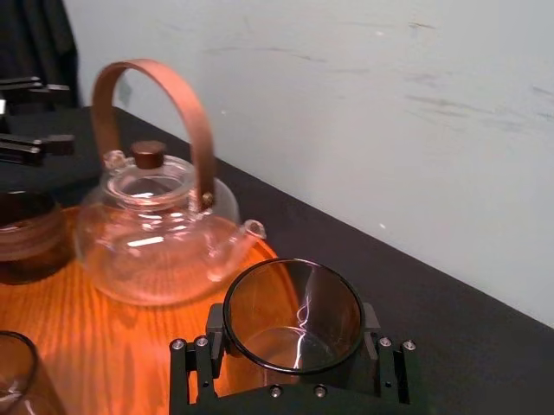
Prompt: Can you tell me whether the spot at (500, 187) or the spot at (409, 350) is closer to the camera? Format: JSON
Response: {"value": "spot at (409, 350)"}

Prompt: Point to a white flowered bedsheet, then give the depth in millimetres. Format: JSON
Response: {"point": null, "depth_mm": null}

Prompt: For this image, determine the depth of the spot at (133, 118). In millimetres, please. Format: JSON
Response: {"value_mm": 722}

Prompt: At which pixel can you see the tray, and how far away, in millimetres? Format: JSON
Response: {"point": [105, 337], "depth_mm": 258}

